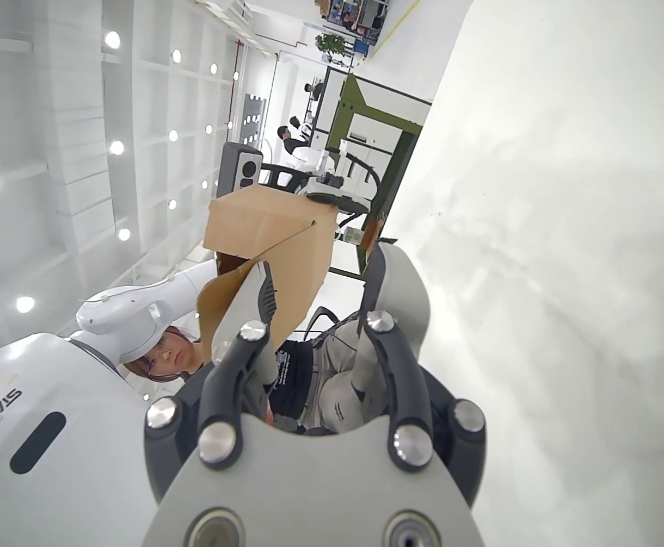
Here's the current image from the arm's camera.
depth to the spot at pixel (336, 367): 0.908 m
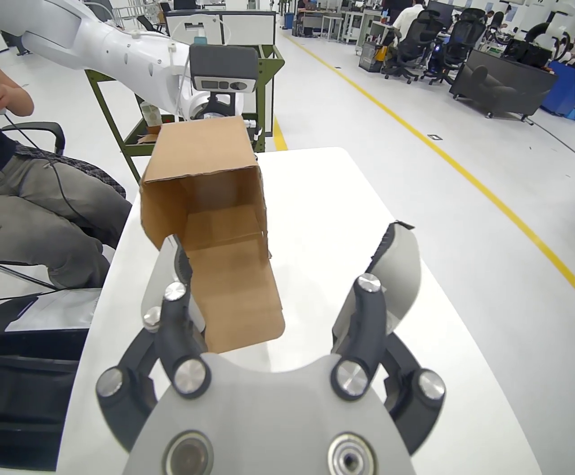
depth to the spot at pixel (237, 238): 0.214 m
